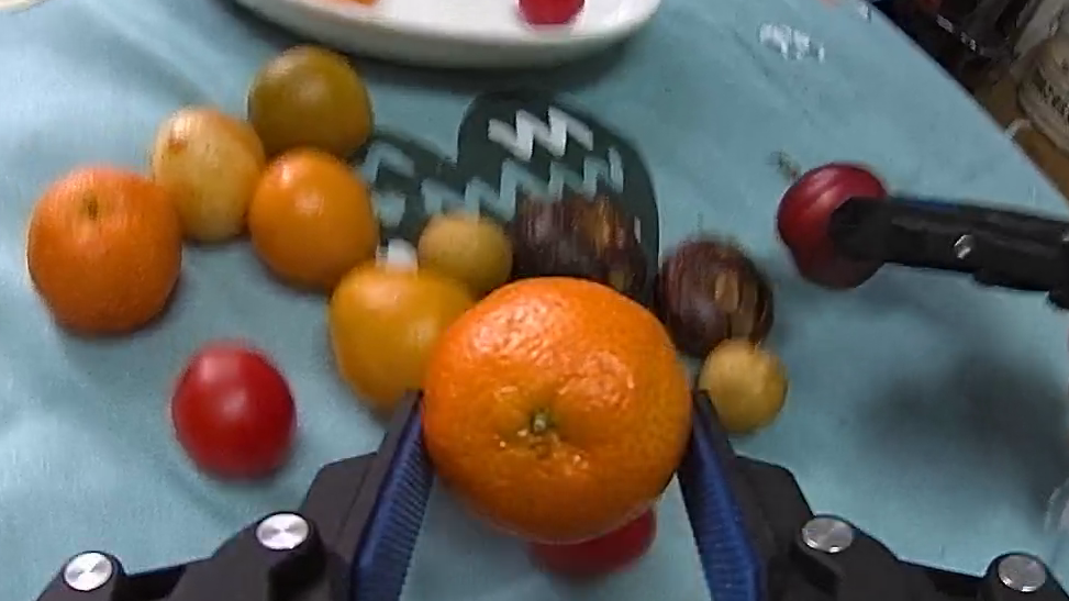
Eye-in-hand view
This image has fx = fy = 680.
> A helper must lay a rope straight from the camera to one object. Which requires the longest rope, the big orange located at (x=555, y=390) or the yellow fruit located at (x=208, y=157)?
the yellow fruit
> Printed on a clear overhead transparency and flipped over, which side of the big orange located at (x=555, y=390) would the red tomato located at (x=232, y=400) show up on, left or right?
right
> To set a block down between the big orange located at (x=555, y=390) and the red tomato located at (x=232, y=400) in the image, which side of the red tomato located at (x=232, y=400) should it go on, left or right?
right
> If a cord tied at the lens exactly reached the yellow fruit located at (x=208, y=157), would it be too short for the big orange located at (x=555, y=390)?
no
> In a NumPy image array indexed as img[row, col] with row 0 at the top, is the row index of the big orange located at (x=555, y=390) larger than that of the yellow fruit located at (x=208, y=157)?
yes
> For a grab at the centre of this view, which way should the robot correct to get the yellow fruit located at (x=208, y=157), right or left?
left
